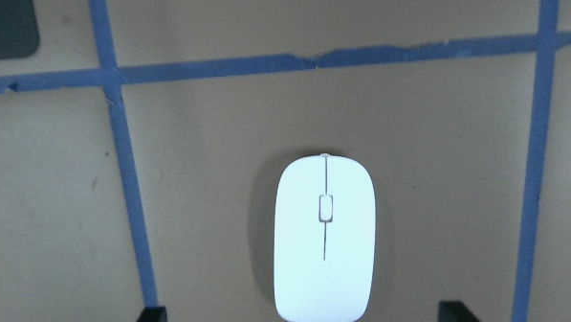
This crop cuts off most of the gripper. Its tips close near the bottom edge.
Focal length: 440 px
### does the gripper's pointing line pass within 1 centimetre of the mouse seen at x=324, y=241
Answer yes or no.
No

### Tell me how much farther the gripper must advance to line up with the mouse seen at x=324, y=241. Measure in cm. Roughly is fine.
9 centimetres

